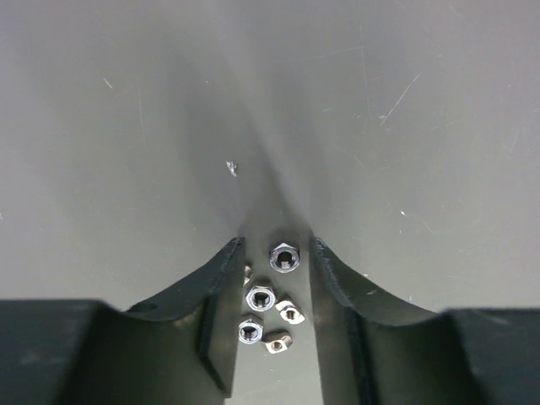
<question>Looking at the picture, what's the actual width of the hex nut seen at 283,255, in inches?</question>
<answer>0.5 in</answer>
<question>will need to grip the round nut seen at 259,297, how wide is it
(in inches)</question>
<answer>0.5 in</answer>
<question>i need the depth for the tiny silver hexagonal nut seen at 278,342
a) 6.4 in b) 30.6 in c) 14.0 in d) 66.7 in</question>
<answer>a)</answer>
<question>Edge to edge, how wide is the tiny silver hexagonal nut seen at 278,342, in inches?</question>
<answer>0.5 in</answer>
